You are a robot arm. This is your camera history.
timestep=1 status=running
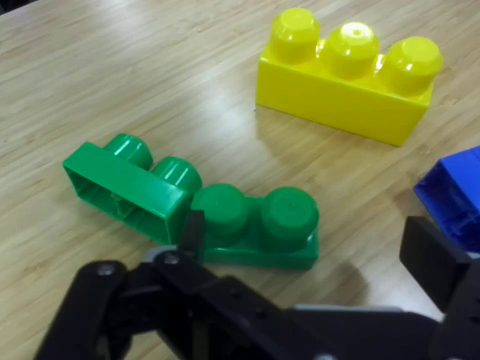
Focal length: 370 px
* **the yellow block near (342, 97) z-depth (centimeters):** 20
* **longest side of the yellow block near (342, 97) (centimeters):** 9
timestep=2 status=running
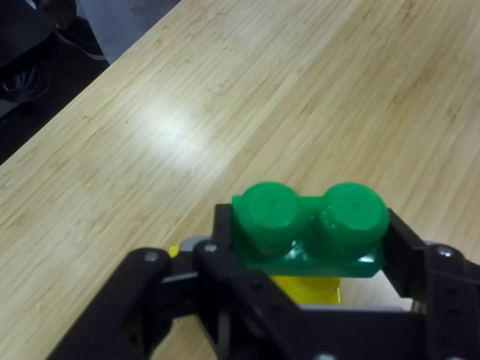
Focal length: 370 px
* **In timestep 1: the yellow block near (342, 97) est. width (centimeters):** 6
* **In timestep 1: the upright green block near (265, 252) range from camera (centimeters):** 17
